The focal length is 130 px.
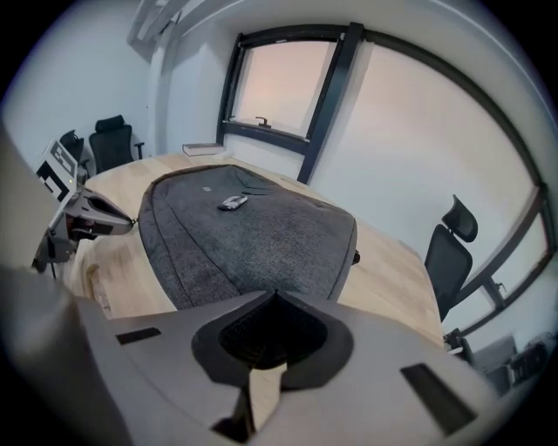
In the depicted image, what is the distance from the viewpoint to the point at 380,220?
28.10 inches

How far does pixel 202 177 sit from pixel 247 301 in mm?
349

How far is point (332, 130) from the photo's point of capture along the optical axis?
0.643 meters

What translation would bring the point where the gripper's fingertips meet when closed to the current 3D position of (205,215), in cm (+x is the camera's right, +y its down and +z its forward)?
(-12.5, -7.2, 11.3)

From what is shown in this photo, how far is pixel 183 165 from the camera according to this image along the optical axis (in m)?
0.478

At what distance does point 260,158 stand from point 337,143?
0.577 m

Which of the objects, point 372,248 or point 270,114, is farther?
point 270,114

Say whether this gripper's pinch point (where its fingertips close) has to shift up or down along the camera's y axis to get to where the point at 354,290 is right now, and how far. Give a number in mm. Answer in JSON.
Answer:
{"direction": "down", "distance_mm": 71}

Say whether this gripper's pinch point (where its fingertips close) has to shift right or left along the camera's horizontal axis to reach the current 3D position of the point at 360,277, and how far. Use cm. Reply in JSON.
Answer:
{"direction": "right", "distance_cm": 18.3}

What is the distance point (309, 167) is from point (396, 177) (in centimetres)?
51.4

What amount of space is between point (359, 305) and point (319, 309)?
0.195 metres

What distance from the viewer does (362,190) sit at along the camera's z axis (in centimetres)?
70.7

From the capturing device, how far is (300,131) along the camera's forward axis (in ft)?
2.486

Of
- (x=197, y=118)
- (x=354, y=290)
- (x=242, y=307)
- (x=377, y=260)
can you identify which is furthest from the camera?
(x=197, y=118)

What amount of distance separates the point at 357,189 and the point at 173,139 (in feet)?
5.644

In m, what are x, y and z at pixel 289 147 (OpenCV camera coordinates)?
(0.069, -0.521, 0.796)

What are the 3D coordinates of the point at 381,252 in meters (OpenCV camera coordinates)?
(0.317, 0.081, 0.342)

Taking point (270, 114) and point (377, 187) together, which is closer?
point (377, 187)

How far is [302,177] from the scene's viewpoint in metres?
0.806

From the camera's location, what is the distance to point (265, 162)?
0.952 metres

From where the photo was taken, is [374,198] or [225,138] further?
[225,138]

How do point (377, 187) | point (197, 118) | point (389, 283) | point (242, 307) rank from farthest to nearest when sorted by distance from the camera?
1. point (197, 118)
2. point (377, 187)
3. point (389, 283)
4. point (242, 307)

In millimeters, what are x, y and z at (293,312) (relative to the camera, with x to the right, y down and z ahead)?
(10, 59, 80)

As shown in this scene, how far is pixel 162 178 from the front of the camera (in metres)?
0.249

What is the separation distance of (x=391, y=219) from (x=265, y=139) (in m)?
0.999

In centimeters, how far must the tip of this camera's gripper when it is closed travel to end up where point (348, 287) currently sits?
19.2

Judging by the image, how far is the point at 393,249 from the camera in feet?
1.235
